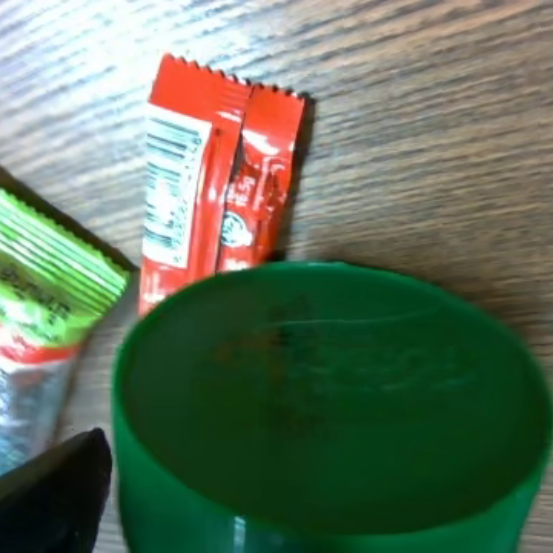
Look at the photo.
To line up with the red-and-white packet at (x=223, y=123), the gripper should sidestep left.
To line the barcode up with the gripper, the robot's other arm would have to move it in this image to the right.
